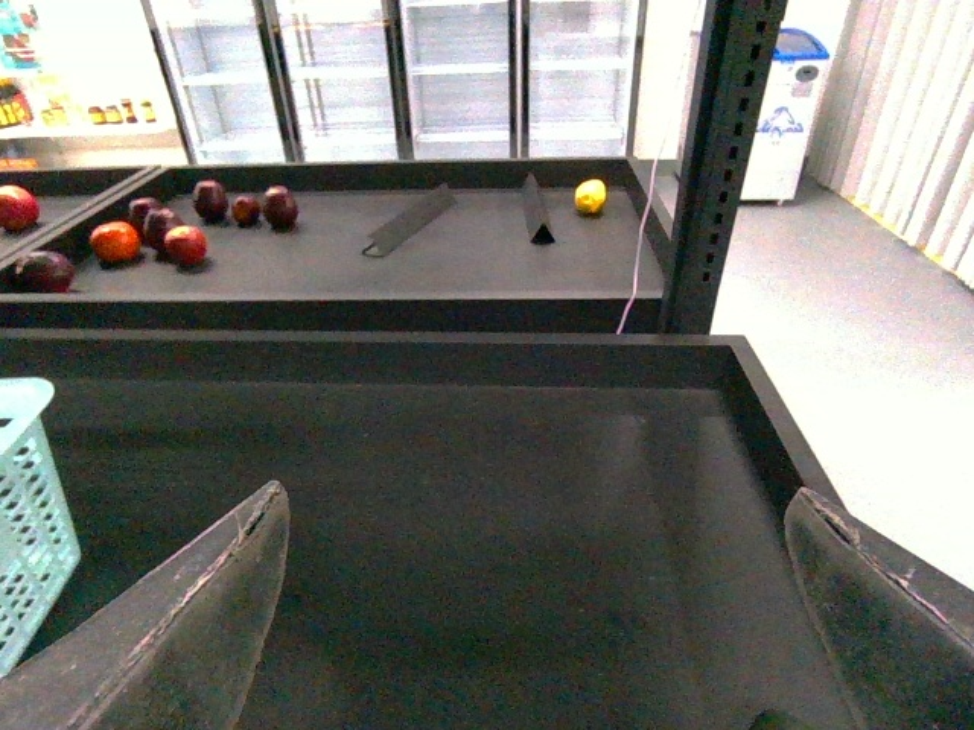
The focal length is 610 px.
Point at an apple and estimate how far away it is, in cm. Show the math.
Pixel: (19, 206)
Edges: (19, 187), (19, 230)
Size in the image = 230 - 187 = 43 px
True size: about 9.6 cm
Distance from the camera = focal length * true size / size in the image = 610 * 9.6 / 43 = 136.2 cm
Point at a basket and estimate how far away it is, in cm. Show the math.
Pixel: (38, 543)
Edges: (40, 379), (40, 624)
Size in the image = 624 - 379 = 245 px
True size: about 21.0 cm
Distance from the camera = focal length * true size / size in the image = 610 * 21.0 / 245 = 52.3 cm
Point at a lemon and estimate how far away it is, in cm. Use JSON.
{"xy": [589, 193], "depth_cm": 132.7}
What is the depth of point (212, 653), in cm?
7.6
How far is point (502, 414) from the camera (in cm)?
77.0
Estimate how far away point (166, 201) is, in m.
1.504
